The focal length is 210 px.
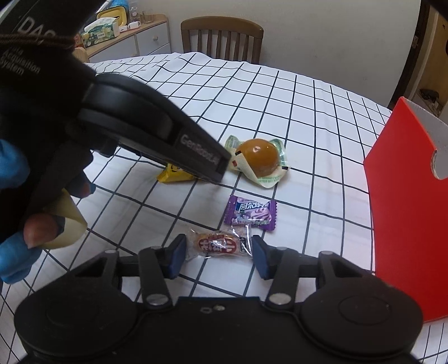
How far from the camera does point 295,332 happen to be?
0.043m

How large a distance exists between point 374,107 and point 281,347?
18.24 inches

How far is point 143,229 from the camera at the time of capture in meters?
0.173

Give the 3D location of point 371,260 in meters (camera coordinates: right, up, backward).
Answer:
(0.145, -0.066, -0.152)

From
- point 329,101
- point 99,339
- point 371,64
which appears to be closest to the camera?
point 99,339

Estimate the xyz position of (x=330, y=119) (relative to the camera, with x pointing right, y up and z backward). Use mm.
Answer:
(169, 109, -274)

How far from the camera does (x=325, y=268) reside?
7.3 centimetres

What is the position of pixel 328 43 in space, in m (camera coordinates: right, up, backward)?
(0.512, 0.695, -0.701)

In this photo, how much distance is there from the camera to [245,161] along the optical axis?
0.186m

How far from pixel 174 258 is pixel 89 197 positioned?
0.152 m

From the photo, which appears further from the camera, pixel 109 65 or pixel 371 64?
pixel 371 64

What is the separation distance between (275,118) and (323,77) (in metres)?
0.880

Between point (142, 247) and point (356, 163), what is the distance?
0.852ft

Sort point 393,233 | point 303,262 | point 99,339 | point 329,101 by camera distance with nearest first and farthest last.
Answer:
point 99,339, point 303,262, point 393,233, point 329,101

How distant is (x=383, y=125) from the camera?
281 mm

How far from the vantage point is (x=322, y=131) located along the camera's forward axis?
25.5 centimetres

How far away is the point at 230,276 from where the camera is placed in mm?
151

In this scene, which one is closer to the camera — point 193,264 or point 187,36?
point 193,264

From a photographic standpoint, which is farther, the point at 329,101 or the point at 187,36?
the point at 187,36

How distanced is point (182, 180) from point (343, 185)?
173 mm

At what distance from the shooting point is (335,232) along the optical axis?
0.171 metres

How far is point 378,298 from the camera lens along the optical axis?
4.7cm

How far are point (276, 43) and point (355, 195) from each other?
0.942 meters
